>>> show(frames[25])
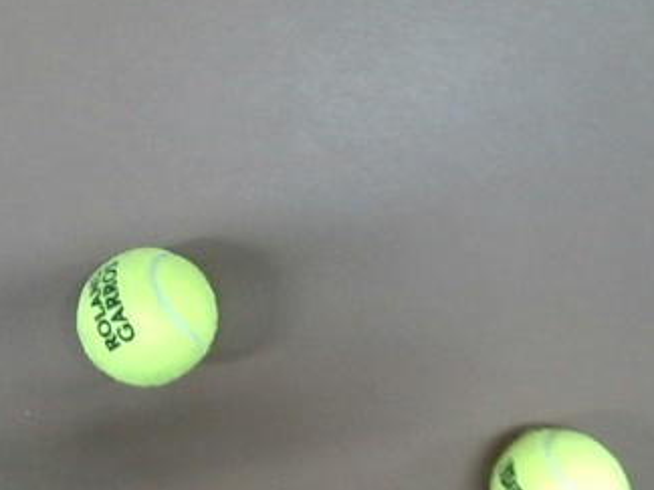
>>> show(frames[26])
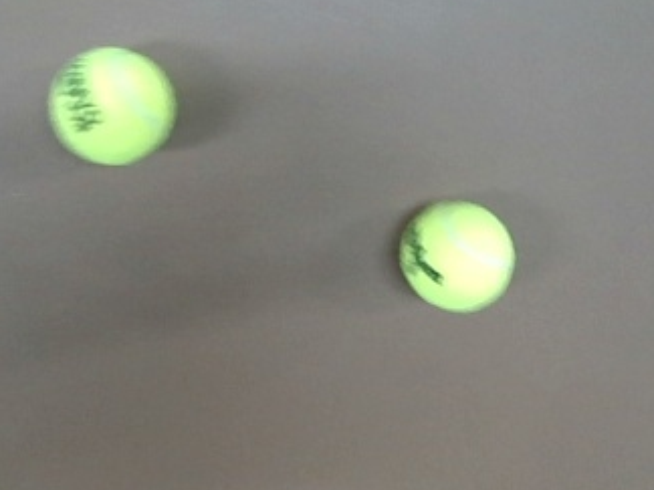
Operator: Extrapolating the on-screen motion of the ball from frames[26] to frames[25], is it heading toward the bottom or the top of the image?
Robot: The bottom
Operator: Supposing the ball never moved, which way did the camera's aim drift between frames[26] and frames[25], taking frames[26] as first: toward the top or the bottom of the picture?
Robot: The top
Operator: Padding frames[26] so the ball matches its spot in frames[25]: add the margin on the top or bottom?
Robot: Top
